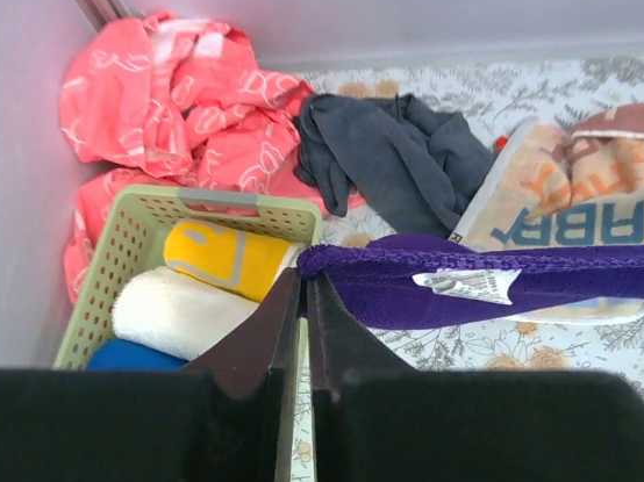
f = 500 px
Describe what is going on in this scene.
A dark gripper is holding a purple cloth over a surface with a floral pattern. On the left is a light green basket with rolled cloths inside, and several other loose cloths lie crumpled around it.
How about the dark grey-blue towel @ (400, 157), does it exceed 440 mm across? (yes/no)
no
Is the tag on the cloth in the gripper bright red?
No, the tag is white.
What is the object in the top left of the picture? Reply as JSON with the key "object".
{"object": "crumpled pink patterned cloth"}
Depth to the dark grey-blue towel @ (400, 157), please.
approx. 490 mm
